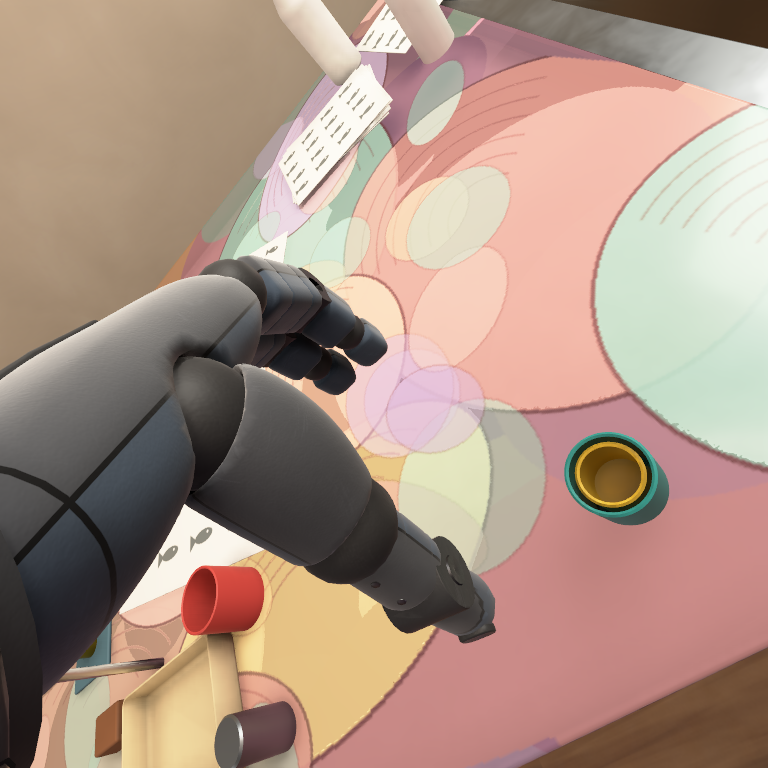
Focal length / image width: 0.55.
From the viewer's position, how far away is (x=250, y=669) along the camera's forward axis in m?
0.471

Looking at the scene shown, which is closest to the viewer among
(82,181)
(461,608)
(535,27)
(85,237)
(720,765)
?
(461,608)

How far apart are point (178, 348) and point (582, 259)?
1.309 feet

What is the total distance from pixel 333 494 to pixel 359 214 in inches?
24.37

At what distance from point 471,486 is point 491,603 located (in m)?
0.276

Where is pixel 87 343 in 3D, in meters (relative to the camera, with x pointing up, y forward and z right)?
(0.006, 0.063, -0.043)

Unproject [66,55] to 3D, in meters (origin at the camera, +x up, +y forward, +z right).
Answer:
(0.795, 1.050, -0.768)

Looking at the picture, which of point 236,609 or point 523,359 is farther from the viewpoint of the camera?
point 236,609

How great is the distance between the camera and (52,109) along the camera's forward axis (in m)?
1.108

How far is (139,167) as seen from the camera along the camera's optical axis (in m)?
1.264

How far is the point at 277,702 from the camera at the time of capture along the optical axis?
42.6 cm

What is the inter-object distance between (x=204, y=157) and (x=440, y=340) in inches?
47.90

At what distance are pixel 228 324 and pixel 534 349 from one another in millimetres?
348

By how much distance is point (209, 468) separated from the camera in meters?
0.069

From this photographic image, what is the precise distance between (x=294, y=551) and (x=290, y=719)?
444 mm

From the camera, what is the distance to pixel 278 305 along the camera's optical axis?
4.74 inches

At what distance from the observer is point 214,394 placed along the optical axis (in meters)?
0.069

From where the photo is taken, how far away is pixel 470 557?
363 millimetres

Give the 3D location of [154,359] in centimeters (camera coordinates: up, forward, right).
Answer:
(0.4, 6.6, -3.5)

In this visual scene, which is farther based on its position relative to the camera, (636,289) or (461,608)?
(636,289)

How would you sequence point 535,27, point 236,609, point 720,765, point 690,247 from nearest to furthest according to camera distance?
1. point 690,247
2. point 236,609
3. point 535,27
4. point 720,765

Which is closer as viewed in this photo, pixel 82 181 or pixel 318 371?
pixel 318 371

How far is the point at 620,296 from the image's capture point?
35.9 centimetres
